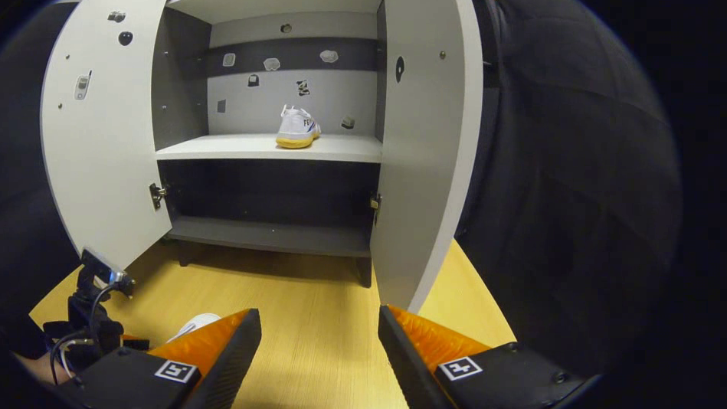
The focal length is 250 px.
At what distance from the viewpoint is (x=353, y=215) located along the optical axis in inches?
23.62

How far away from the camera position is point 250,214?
1.797 feet

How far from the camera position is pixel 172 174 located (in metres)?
0.426

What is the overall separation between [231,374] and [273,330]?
37.4 cm

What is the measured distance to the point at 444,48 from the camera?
143 mm

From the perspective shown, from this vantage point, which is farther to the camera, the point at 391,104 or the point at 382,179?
the point at 382,179

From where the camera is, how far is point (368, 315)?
0.448m

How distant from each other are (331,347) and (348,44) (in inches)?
31.17

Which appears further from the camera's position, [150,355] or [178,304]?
[178,304]

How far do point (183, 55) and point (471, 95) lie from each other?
651 millimetres

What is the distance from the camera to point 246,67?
0.524 m

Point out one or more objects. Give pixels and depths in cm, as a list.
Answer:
- cabinet (277, 151): 38.1 cm

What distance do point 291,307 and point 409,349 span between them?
1.371 ft

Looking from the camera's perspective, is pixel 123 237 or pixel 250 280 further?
pixel 250 280

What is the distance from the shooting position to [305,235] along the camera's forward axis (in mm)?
496

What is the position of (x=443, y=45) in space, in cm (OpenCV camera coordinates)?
(7.0, -13.6, 14.2)

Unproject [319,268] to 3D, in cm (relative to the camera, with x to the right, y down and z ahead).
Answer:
(-10.2, 17.7, 57.0)

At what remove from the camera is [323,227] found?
0.534 metres
